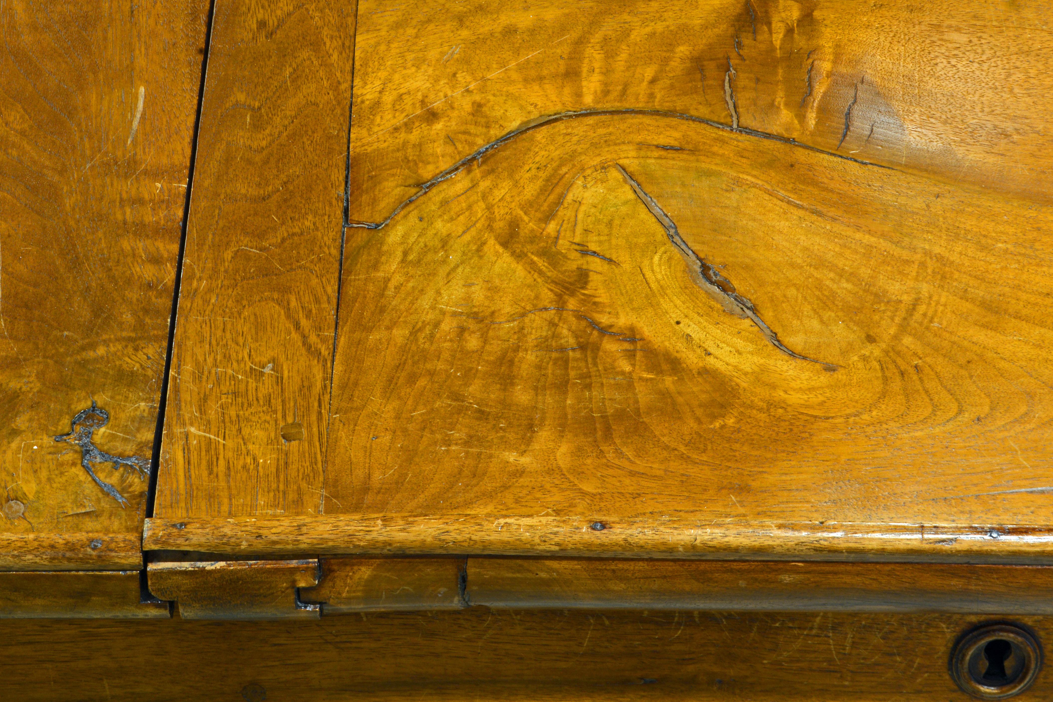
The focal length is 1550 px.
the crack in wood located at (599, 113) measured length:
7.1 in.
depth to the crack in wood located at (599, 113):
20.5 in.
